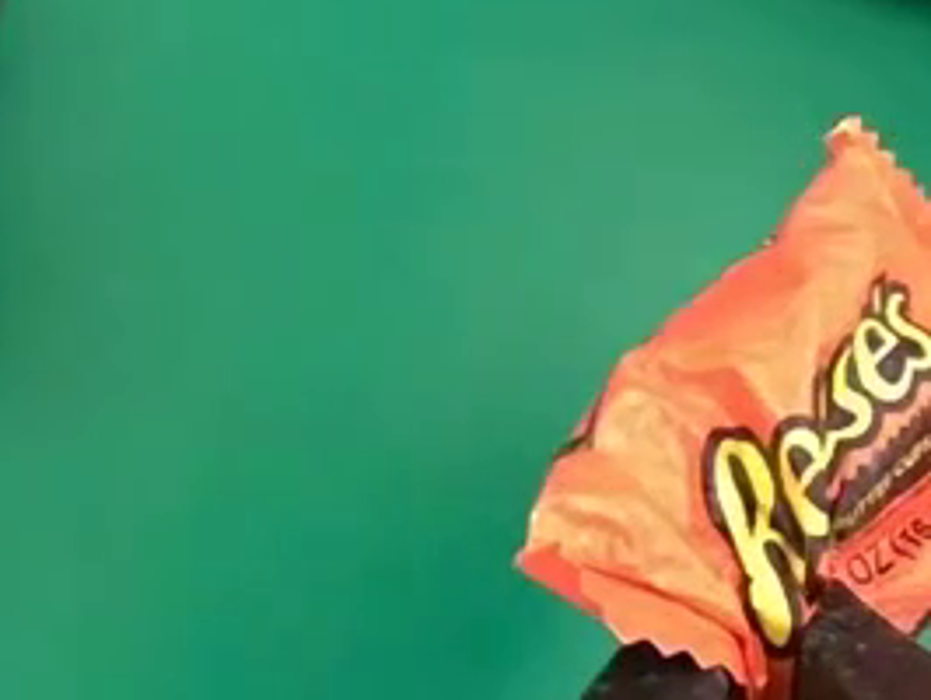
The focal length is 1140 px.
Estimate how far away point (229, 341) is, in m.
0.20
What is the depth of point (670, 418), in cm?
10.3
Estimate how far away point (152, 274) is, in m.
0.20
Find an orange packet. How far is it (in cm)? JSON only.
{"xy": [859, 428], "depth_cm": 10.7}
